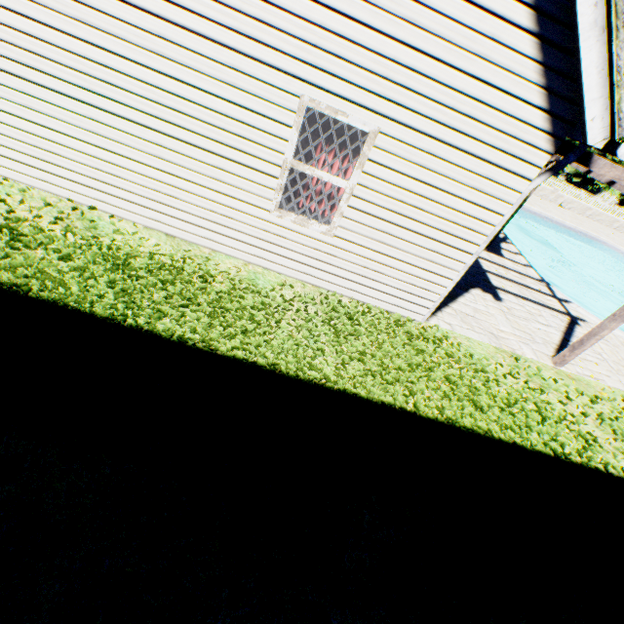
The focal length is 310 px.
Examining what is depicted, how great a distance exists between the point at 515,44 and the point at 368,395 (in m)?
4.18

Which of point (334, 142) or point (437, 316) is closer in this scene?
point (334, 142)

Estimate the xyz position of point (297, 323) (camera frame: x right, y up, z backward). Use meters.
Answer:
(-0.21, -0.17, -4.59)

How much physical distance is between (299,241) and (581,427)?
5.48 meters

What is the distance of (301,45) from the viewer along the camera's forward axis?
3430 mm

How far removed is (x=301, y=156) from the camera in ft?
14.5

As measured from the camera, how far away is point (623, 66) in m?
2.90

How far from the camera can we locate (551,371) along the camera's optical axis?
612cm

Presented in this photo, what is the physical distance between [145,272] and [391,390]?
3696 mm

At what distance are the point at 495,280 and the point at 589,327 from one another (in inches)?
107

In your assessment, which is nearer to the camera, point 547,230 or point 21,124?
point 21,124

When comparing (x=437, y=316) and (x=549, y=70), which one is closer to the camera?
(x=549, y=70)

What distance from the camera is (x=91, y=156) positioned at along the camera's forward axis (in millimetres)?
4445

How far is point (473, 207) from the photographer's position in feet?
14.2

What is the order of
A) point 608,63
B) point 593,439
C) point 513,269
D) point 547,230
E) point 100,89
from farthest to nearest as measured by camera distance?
point 547,230, point 513,269, point 593,439, point 100,89, point 608,63

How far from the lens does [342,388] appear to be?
3.97 meters

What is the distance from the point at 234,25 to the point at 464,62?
99.4 inches

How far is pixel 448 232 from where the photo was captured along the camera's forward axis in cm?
459

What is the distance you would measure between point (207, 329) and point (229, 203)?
2.00 meters

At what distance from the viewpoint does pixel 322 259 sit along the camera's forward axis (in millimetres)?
5113

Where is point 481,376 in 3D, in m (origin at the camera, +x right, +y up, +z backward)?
(2.78, -1.07, -5.13)

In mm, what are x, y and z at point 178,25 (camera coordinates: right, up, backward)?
(-1465, 3149, -3434)

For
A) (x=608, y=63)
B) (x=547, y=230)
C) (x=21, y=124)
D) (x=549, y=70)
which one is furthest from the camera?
(x=547, y=230)
